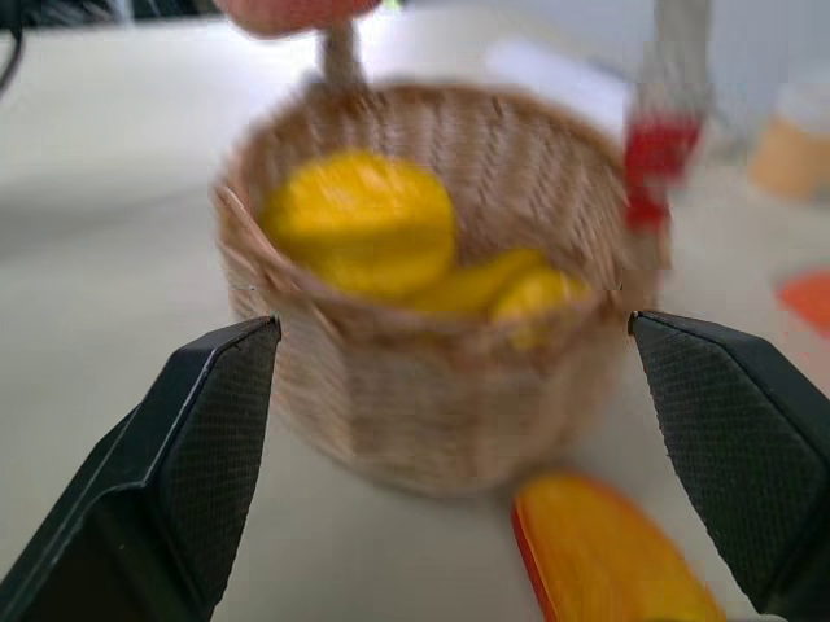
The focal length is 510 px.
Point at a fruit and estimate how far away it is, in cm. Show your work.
Location: (365, 219)
Endpoints: (288, 183), (450, 264)
Size in pixels = sqrt((450 - 288)^2 + (264 - 183)^2) = 181 px
Physical size: about 8.3 cm
Distance = focal length * physical size / size in pixels = 510 * 8.3 / 181 = 23.4 cm
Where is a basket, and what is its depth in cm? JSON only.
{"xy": [431, 407], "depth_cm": 16.8}
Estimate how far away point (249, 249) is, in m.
0.173
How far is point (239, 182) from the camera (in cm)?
20.3
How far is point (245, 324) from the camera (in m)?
0.093
